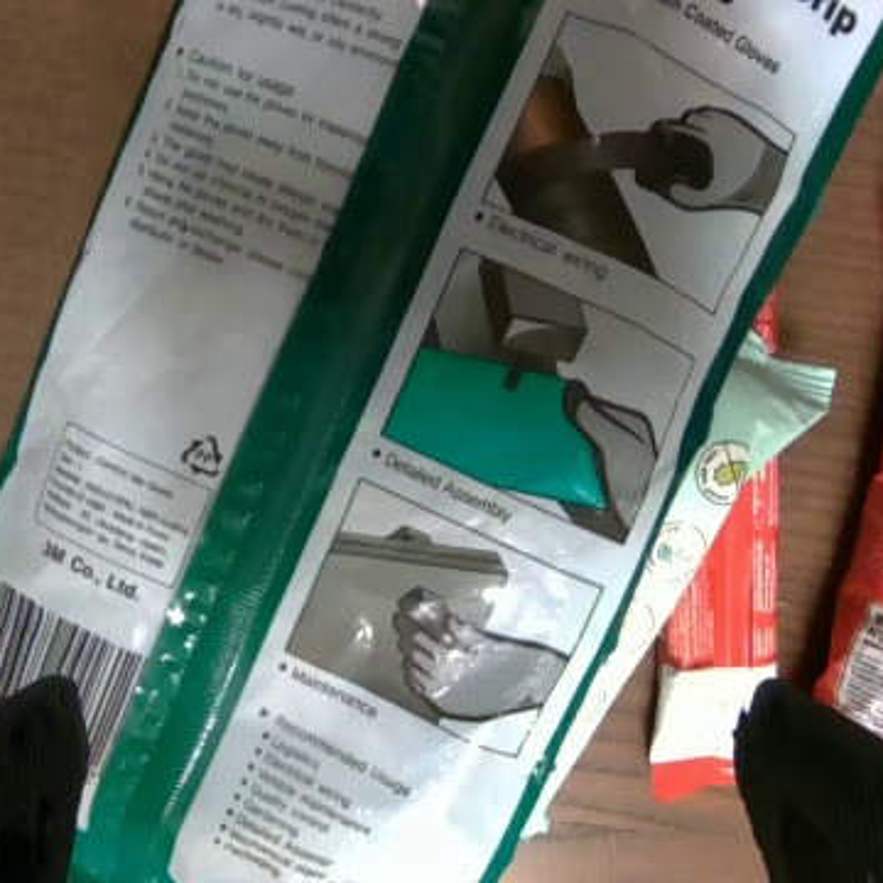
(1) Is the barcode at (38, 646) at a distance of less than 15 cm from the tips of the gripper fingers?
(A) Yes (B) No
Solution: A
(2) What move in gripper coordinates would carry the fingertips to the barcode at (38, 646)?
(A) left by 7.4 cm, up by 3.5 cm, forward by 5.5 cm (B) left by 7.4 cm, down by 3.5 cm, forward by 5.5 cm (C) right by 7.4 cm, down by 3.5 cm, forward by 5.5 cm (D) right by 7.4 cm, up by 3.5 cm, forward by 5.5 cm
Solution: B
